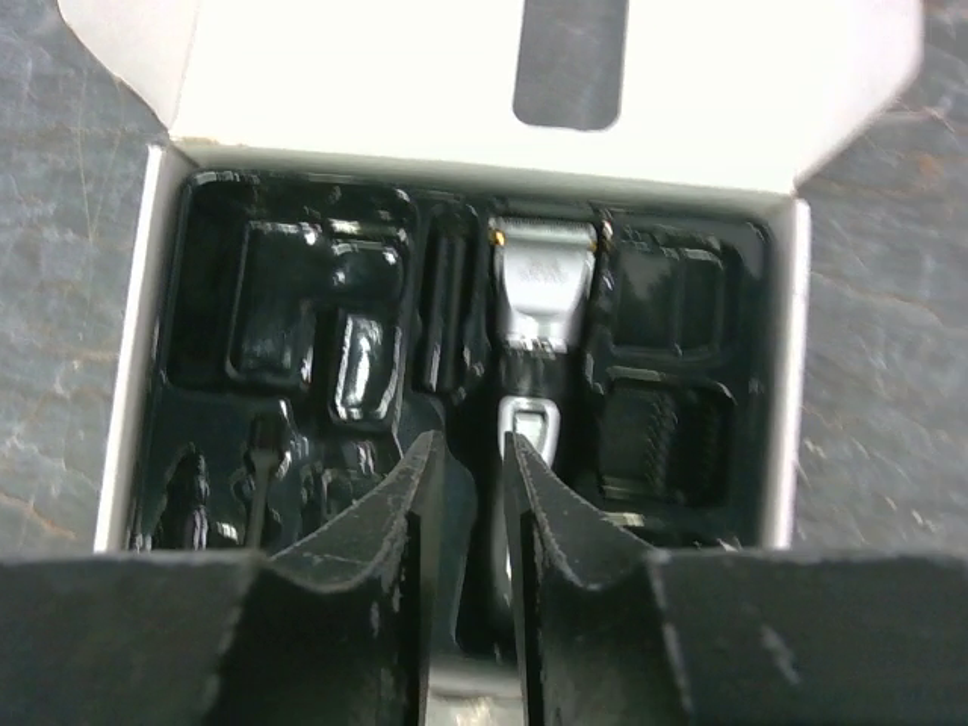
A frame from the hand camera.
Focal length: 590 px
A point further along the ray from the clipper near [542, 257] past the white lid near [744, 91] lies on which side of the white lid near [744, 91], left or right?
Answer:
right
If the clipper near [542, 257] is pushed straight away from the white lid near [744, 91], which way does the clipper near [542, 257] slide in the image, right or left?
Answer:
left
